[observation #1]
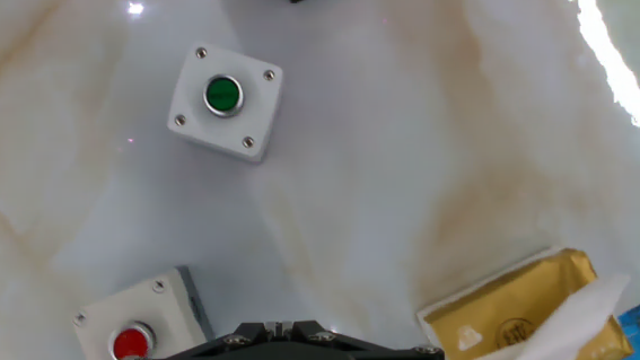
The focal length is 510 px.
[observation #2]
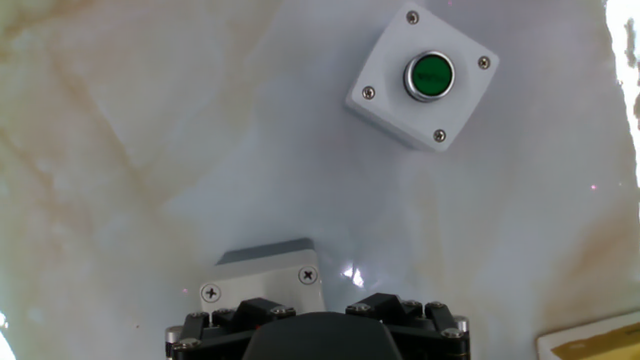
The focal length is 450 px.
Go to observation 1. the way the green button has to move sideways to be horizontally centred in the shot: right.
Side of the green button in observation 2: right.
